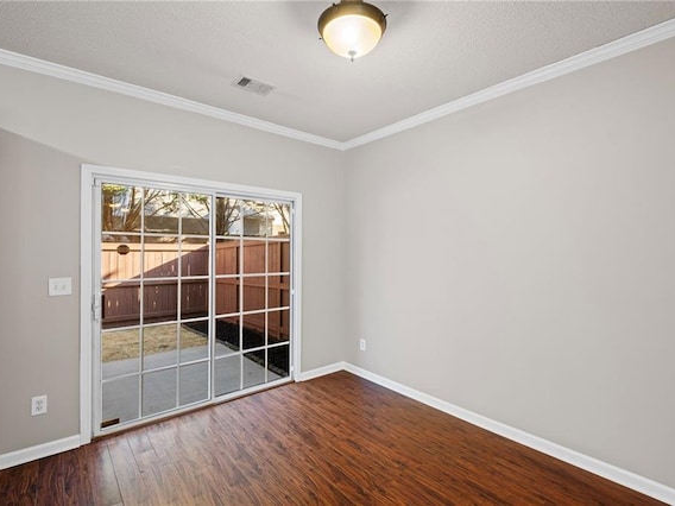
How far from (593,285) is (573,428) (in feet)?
3.30

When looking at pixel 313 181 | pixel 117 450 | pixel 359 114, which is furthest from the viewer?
pixel 313 181

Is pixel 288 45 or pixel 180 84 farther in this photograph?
pixel 180 84

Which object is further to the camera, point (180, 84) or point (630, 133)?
point (180, 84)

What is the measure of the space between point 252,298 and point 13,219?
1.95m

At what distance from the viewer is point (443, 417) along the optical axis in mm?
3158

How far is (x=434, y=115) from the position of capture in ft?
11.0

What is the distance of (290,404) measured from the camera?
3431 mm

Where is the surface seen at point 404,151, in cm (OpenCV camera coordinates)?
(69, -104, 366)

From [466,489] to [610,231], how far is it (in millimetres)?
1887

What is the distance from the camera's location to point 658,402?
2.12 meters

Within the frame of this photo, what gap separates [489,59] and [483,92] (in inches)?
19.3

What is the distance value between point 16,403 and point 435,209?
3.54m

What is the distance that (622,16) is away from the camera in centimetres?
201

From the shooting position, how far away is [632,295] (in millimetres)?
2223

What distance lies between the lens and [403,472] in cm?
239

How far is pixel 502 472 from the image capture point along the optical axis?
2372 millimetres

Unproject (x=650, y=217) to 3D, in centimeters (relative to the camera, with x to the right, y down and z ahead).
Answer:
(191, -22, 216)

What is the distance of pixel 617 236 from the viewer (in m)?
2.28

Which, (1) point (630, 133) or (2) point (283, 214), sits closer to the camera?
(1) point (630, 133)

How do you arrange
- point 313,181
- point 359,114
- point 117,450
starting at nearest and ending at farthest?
point 117,450 → point 359,114 → point 313,181

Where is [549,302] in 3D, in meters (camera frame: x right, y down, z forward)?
(1.55, 0.36, 2.60)

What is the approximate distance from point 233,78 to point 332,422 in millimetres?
2900
